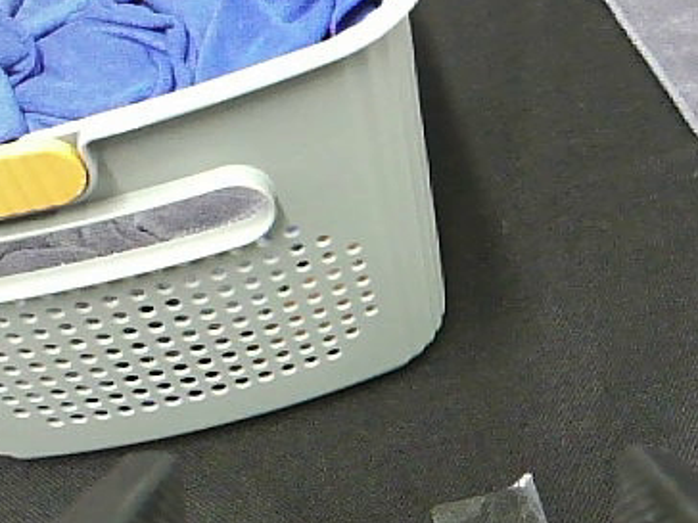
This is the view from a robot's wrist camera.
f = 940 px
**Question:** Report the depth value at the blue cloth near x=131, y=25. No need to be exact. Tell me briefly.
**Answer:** About 54 centimetres.

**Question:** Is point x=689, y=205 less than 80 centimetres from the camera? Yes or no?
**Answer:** Yes.

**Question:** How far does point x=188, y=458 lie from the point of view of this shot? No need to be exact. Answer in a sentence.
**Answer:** Its depth is about 43 centimetres.

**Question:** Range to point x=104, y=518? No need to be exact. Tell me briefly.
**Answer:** About 10 centimetres from the camera.

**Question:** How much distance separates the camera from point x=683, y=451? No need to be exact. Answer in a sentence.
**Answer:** Point x=683, y=451 sits about 39 centimetres away.

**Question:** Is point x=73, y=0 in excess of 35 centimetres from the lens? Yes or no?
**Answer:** Yes.

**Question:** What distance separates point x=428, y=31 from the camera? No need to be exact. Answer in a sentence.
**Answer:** It's about 61 centimetres away.

